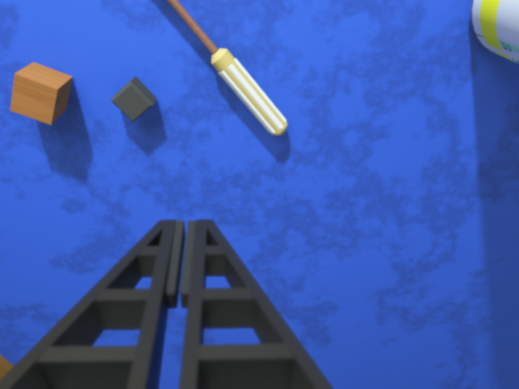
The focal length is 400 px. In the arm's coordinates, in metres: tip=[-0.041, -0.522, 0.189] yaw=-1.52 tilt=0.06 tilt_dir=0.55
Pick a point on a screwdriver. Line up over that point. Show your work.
Screwdriver: pixel (226, 64)
Going straight down, the gripper lands at: (216, 63)
Error right in the picture ≈ 0.006 m
Error up in the picture ≈ 0.000 m
Picture right, in the arm's axes = (cos(yaw), sin(yaw)) = (cos(-1.52), sin(-1.52)) = (0.051, -0.999)
Picture up, in the arm's axes = (-sin(yaw), cos(yaw)) = (0.999, 0.051)
Move = error right · picture right + error up · picture up = 0.006 · (0.051, -0.999) + 0.000 · (0.999, 0.051) = (0.000, -0.006) m
New position = tip + move = (-0.041, -0.522) + (0.000, -0.006) = (-0.041, -0.528) m
Distance to move = √(0.000² + (-0.006)²) = 0.006 m
Lined up before moving (within 0.02 m)? 0.006 < 0.02, so yes
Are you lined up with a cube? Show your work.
Cube: pixel (40, 93)
Going straight down, the gripper lands at: (216, 63)
Error right in the picture ≈ -0.101 m
Error up in the picture ≈ -0.015 m
Picture right, in the arm's axes = (cos(yaw), sin(yaw)) = (cos(-1.52), sin(-1.52)) = (0.051, -0.999)
Picture up, in the arm's axes = (-sin(yaw), cos(yaw)) = (0.999, 0.051)
Move = error right · picture right + error up · picture up = -0.101 · (0.051, -0.999) + (-0.015) · (0.999, 0.051) = (-0.020, 0.100) m
New position = tip + move = (-0.041, -0.522) + (-0.020, 0.100) = (-0.061, -0.422) m
Distance to move = √((-0.020)² + 0.100²) = 0.102 m
Lined up (within 0.02 m)? 0.102 ≥ 0.02, so no
